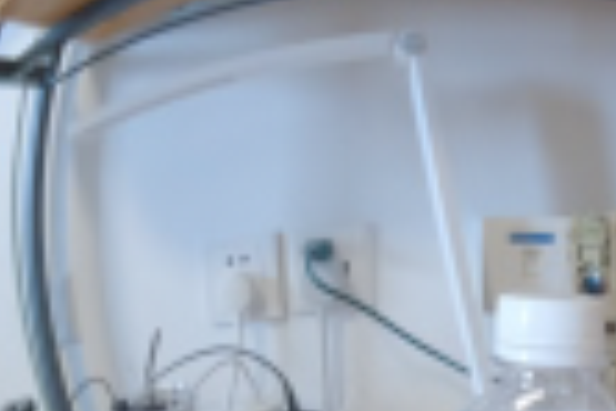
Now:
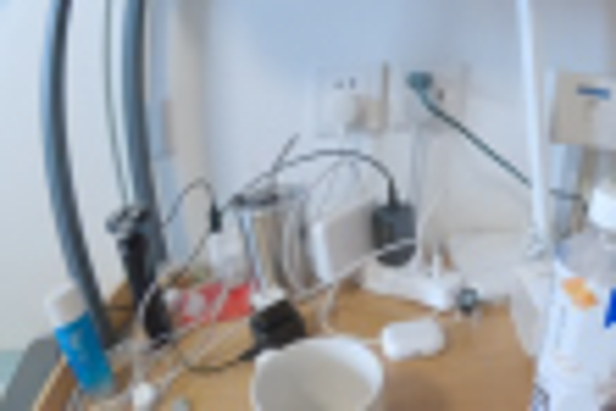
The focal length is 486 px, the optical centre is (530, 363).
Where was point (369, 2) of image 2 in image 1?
[255, 154]
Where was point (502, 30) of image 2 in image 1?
[411, 173]
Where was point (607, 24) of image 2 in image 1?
[540, 148]
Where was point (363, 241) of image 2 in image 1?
out of view
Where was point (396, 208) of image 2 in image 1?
out of view
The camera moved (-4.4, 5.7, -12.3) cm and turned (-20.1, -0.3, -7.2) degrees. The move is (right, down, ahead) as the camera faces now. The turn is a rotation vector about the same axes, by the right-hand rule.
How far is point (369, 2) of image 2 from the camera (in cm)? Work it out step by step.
Match in image 1: (255, 154)
Lens distortion: too large to triangulate
Depth ≈ 39.7 cm
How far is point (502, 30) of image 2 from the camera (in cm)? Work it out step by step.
Match in image 1: (411, 173)
Lens distortion: too large to triangulate
Depth ≈ 44.7 cm
